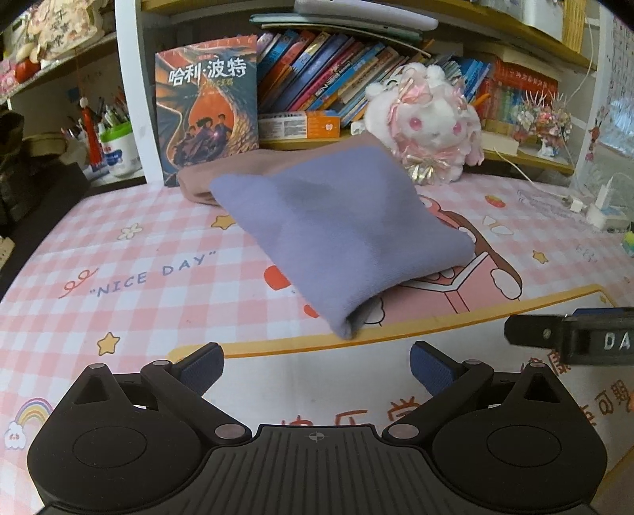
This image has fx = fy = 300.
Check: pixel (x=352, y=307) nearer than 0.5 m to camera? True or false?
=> true
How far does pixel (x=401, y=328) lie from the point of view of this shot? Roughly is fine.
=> about 0.23 m
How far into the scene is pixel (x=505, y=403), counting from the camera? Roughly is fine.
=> about 0.06 m
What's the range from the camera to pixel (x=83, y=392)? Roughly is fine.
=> about 0.07 m
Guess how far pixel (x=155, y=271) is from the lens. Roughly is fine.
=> about 0.28 m
